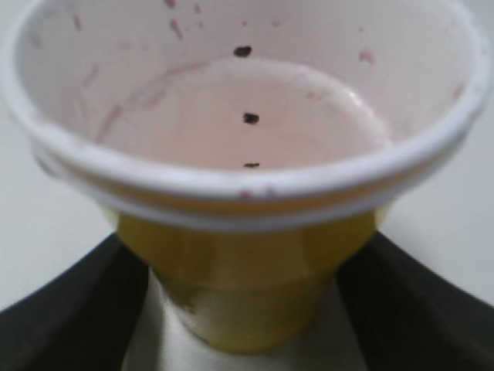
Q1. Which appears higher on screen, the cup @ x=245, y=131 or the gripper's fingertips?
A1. The cup @ x=245, y=131

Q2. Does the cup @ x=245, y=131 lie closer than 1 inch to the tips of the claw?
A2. No

